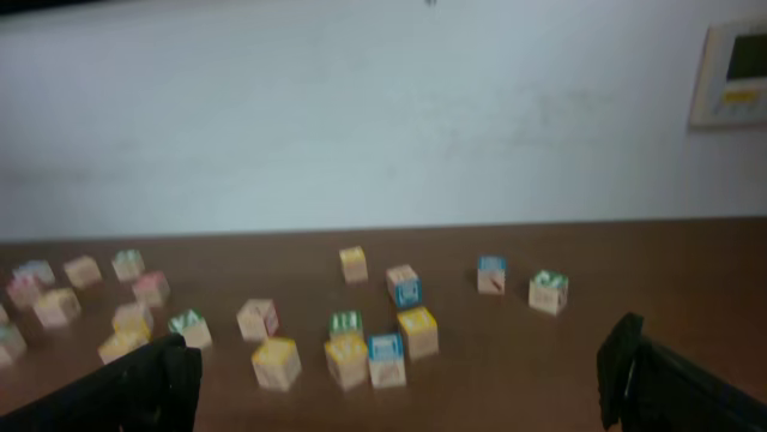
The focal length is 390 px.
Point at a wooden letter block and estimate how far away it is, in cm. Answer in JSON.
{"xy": [547, 300], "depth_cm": 42.0}
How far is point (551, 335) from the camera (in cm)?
38.5
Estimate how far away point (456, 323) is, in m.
0.418
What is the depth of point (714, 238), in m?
0.528
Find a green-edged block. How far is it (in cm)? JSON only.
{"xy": [189, 318], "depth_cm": 42.2}
